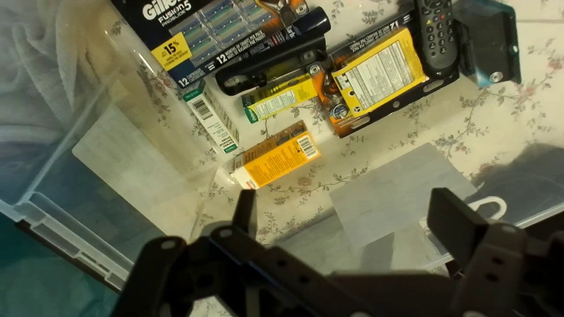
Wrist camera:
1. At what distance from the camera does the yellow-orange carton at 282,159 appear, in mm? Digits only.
499
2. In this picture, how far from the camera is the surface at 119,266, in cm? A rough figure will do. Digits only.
28
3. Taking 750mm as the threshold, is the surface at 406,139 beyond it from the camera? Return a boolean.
False
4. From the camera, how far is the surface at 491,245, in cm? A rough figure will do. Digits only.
10
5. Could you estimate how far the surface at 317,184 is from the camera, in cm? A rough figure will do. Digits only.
58
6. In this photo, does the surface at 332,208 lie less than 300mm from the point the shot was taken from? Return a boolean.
False
